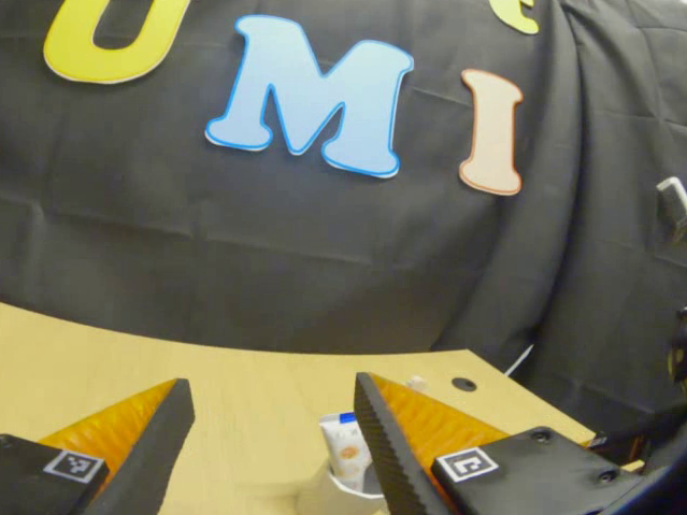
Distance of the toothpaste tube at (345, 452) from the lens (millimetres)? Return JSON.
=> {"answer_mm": 226}
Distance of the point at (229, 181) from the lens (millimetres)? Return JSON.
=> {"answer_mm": 606}
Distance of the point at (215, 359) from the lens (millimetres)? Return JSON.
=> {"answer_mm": 505}
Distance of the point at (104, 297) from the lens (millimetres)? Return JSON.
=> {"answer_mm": 578}
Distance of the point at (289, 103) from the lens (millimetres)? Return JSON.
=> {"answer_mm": 606}
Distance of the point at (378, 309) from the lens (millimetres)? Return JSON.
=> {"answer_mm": 815}
